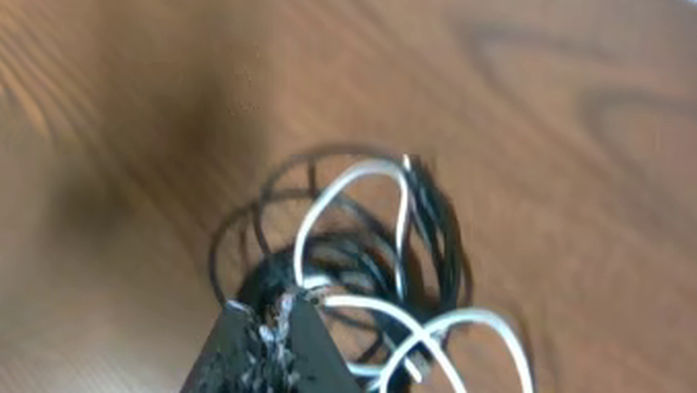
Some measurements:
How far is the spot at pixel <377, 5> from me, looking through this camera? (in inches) The depth is 19.1 in.
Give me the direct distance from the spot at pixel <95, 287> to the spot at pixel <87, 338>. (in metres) The distance is about 0.034 m.
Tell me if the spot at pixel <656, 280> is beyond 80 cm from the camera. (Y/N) N
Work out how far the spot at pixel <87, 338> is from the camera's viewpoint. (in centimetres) The spot at pixel <87, 338> sits about 43.4 cm away.
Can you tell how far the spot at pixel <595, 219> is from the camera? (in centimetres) The depth is 42.5 cm.
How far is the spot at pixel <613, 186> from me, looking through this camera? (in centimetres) Close to 43.0 cm.
